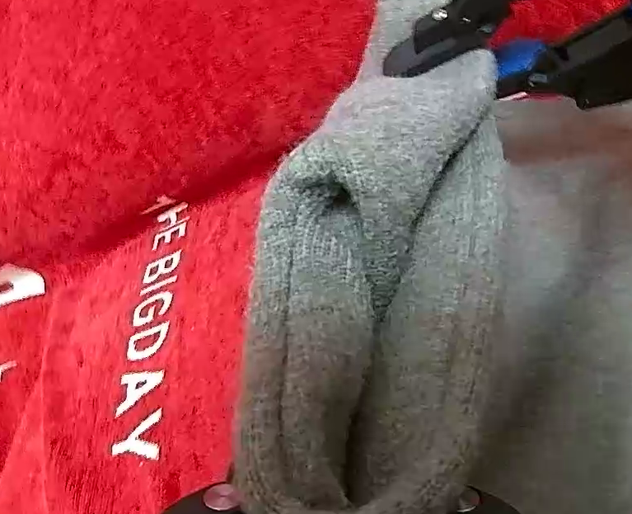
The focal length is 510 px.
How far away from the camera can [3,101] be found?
1.179 feet

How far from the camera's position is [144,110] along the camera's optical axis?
33.7 cm

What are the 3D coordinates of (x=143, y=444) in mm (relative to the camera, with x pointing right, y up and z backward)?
(-87, -92, -231)

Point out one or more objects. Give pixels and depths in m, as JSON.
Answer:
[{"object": "small grey knitted garment", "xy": [628, 300], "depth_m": 0.172}, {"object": "red bedspread", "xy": [109, 53], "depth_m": 0.323}]

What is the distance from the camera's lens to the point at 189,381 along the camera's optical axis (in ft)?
0.84

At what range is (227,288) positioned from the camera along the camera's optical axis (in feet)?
1.02

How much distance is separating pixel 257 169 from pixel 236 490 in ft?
1.09

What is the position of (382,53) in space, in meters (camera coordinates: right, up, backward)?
(0.026, 0.081, -0.190)

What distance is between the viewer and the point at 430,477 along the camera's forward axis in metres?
0.07

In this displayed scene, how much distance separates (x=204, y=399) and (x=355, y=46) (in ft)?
0.79

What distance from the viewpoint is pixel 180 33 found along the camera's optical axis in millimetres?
315

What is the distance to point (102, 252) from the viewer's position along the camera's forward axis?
17.69 inches

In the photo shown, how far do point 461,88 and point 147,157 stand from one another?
269 mm

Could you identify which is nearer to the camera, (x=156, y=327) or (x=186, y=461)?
(x=186, y=461)

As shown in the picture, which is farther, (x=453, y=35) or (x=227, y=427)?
(x=227, y=427)

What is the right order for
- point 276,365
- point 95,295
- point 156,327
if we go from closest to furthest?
1. point 276,365
2. point 156,327
3. point 95,295

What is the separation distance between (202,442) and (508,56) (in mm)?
213

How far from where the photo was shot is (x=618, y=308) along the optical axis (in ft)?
0.56
